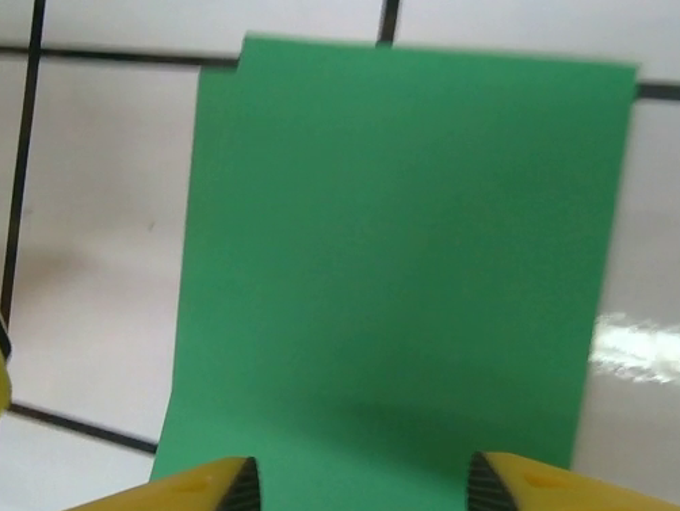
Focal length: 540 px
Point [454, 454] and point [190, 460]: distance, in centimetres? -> About 6.7 cm.
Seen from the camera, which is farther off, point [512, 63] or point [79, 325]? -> Point [79, 325].
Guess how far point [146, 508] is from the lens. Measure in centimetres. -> About 6.9 cm.
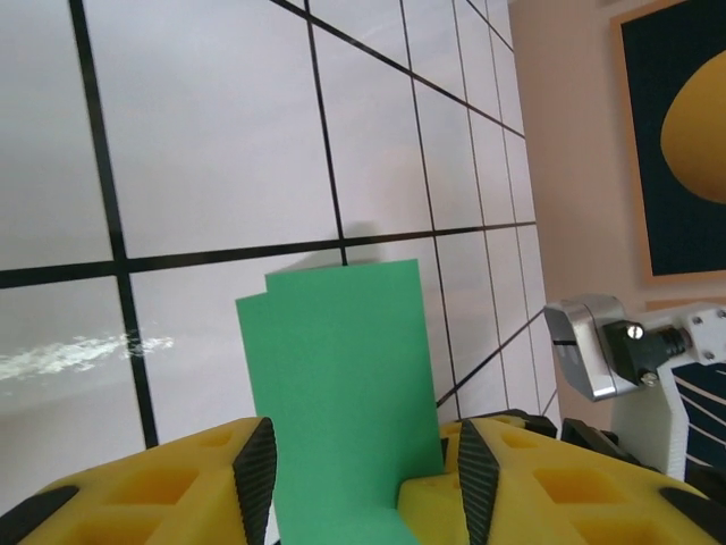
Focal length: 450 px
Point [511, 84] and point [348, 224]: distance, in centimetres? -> About 38.1 cm.
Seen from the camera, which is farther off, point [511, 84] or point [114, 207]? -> Point [511, 84].
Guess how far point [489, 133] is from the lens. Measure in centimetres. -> About 40.7 cm.
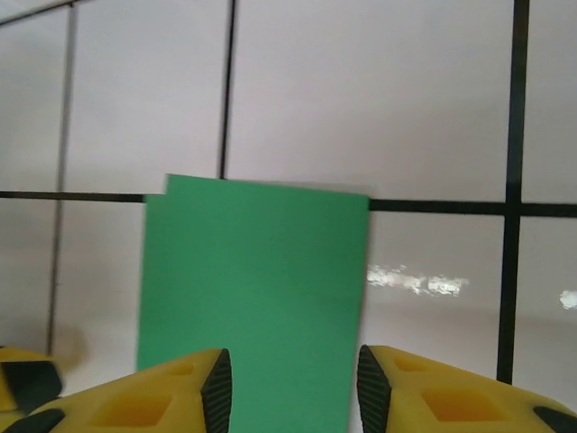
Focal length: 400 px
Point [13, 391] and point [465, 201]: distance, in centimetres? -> About 19.0 cm.
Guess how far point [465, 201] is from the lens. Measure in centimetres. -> About 11.7 cm.
